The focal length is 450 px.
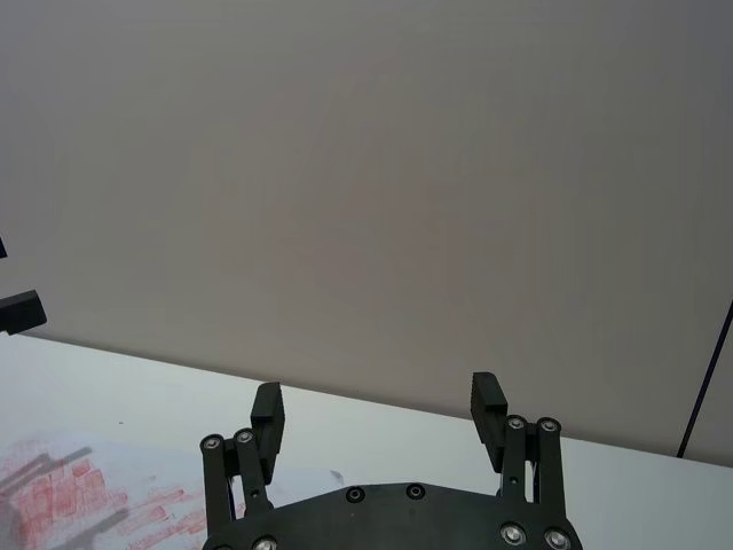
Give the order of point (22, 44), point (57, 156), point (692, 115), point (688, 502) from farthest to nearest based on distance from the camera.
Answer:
point (57, 156) → point (22, 44) → point (688, 502) → point (692, 115)

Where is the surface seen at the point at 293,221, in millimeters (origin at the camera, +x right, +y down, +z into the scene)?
(-67, -48, 405)

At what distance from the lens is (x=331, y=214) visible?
395 millimetres

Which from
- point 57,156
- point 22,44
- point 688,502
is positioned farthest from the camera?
point 57,156

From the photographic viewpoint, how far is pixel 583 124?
329 mm

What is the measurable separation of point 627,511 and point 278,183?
1.282 feet

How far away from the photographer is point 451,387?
435 mm

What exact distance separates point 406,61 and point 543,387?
0.308 meters

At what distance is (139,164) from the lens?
1.368ft

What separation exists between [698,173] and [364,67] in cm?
25.9

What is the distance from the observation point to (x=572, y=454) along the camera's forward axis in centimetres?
40.2

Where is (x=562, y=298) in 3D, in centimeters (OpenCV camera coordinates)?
(16.4, 2.0, 38.0)

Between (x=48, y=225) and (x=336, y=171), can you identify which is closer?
(x=336, y=171)

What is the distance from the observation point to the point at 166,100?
38.9cm

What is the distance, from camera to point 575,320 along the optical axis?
38.5cm

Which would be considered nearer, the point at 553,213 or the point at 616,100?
the point at 616,100

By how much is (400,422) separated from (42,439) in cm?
31.2

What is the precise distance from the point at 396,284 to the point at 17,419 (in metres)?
0.360

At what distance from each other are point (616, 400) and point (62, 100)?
574 millimetres

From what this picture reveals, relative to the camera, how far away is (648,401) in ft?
1.312

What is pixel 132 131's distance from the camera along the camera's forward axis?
0.407m

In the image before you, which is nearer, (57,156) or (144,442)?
(144,442)

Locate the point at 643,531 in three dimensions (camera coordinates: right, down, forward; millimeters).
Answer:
(207, 193, 337)
